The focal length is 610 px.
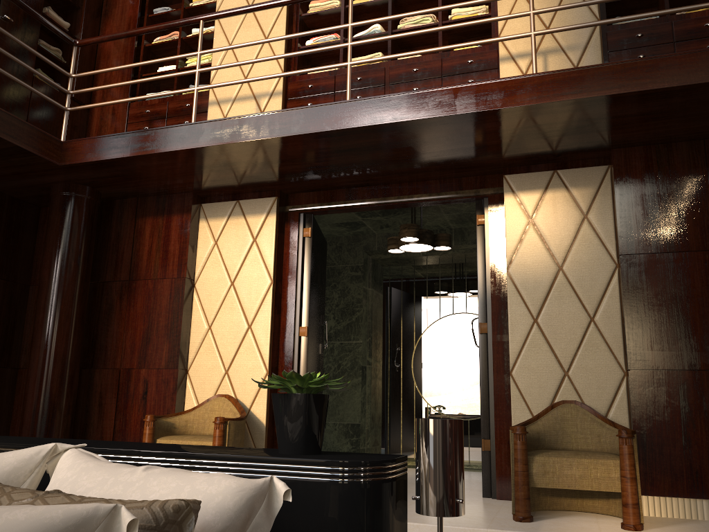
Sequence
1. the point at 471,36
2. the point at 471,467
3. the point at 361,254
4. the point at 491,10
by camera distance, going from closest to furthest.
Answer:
the point at 491,10 < the point at 471,36 < the point at 471,467 < the point at 361,254

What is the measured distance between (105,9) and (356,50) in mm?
2255

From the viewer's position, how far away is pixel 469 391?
5.35 metres

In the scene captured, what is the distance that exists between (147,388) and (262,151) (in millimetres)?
1766

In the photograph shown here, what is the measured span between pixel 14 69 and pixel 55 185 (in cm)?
91

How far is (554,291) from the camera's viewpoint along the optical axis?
136 inches

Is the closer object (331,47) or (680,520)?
(680,520)

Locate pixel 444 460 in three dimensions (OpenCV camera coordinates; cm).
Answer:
(17, 37, 117)

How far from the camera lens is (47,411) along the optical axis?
12.6ft

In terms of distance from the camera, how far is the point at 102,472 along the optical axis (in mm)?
1283

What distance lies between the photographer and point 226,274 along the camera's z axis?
4156 millimetres

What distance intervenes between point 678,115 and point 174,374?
328 cm

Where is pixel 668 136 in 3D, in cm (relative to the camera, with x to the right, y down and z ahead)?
(167, -69, 326)

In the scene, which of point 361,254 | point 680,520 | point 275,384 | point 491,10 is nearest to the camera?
point 275,384

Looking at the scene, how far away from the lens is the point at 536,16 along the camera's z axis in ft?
12.6

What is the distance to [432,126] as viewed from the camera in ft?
10.5

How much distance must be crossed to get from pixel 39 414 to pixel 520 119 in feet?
11.0

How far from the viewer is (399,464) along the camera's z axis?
4.83 ft

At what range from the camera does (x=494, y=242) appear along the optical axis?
148 inches

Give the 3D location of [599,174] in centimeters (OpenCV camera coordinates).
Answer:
(140, -52, 350)

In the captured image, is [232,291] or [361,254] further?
[361,254]

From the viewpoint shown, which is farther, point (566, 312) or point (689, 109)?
point (566, 312)

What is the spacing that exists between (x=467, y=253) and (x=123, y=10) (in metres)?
3.55
